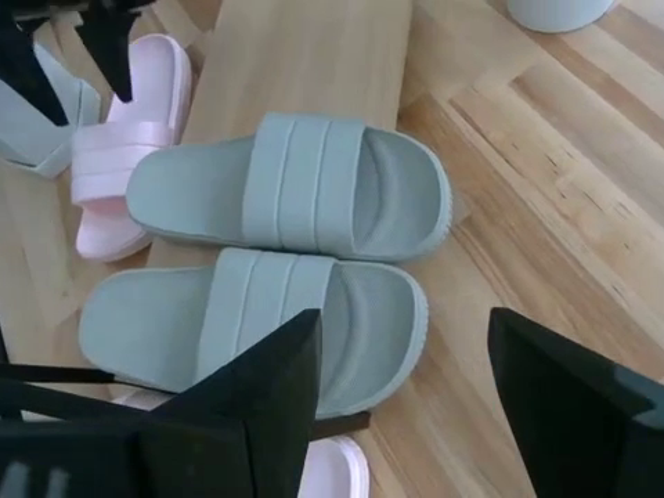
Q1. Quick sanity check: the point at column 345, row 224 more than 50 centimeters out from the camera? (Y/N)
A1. N.

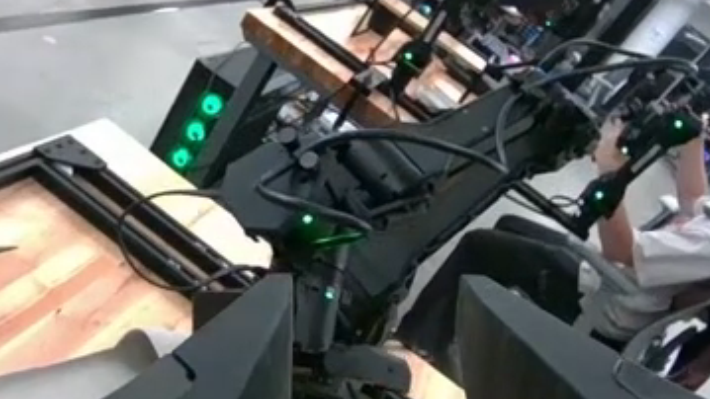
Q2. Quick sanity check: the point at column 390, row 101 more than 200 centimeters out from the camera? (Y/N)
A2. N.

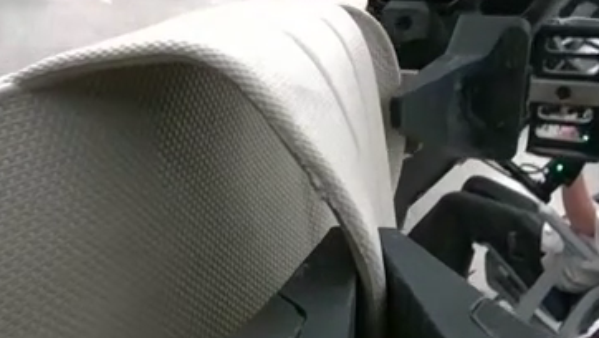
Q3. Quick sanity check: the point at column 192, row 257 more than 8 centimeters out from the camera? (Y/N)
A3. Y.

